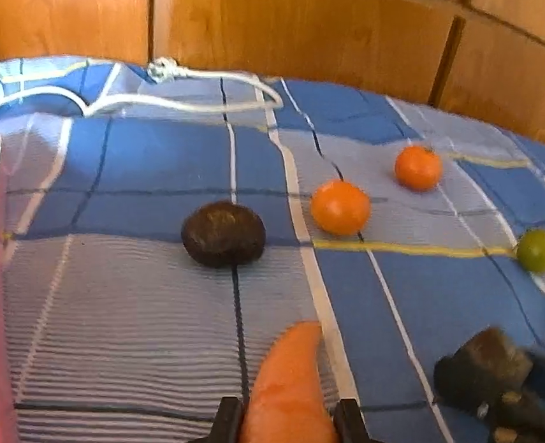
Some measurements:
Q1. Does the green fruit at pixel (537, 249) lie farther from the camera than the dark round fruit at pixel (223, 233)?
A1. Yes

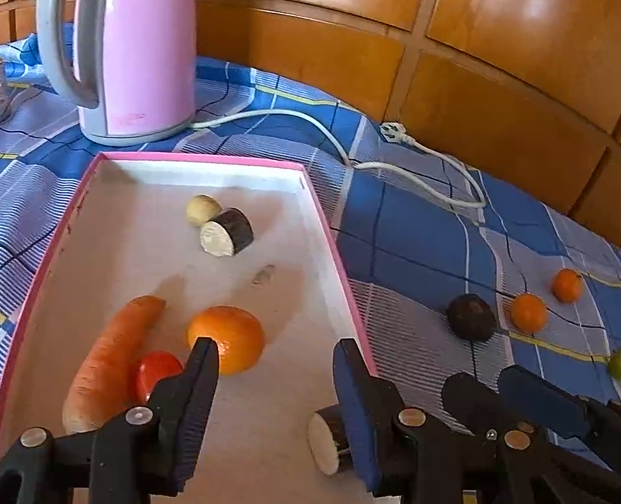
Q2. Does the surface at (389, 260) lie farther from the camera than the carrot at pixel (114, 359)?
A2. Yes

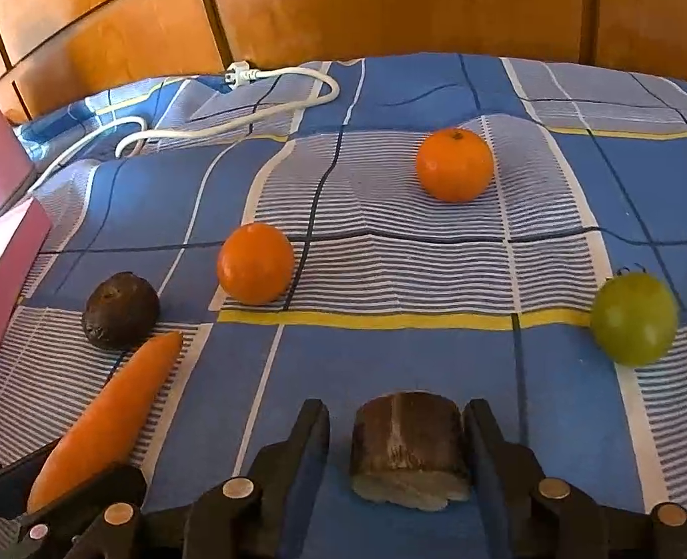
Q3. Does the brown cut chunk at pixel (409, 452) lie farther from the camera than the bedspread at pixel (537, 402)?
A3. No

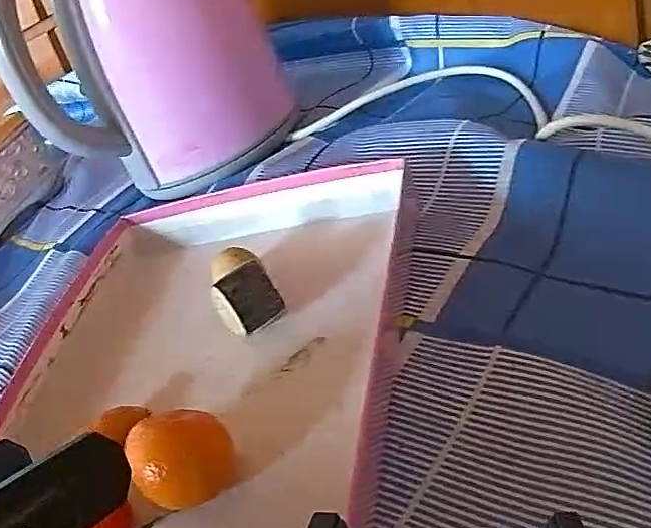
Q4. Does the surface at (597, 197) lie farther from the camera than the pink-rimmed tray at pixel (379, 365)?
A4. Yes

